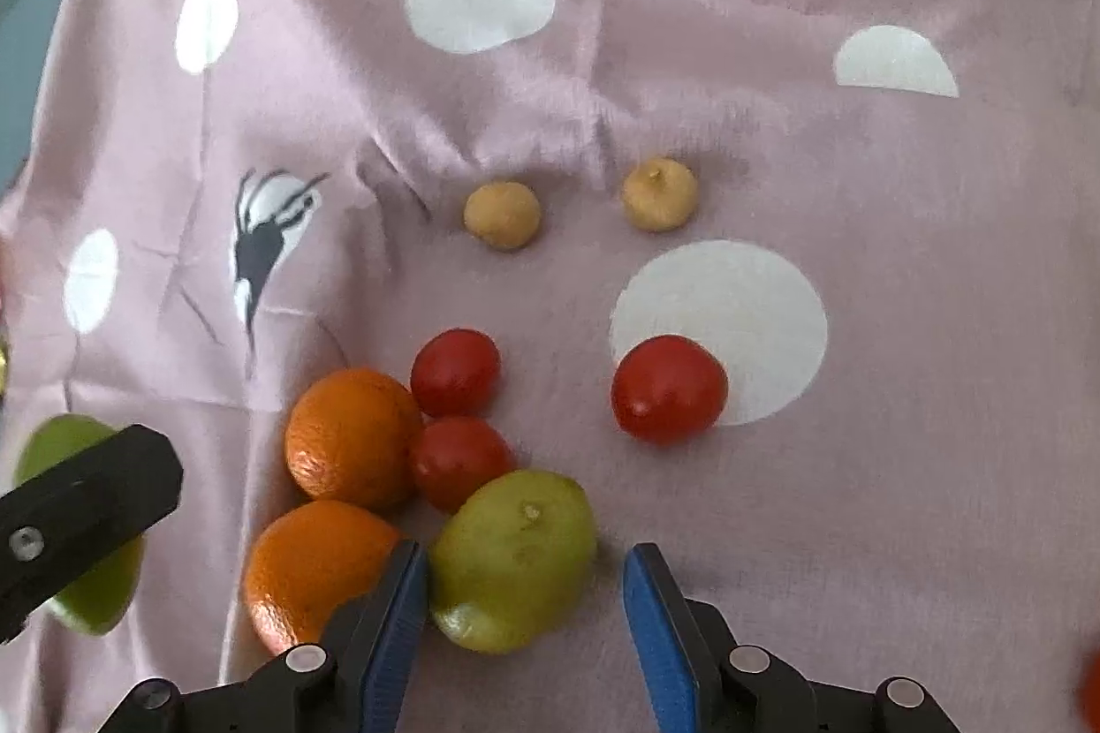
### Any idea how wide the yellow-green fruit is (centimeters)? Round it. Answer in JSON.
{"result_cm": 4}

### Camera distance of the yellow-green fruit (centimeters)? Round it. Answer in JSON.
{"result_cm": 10}

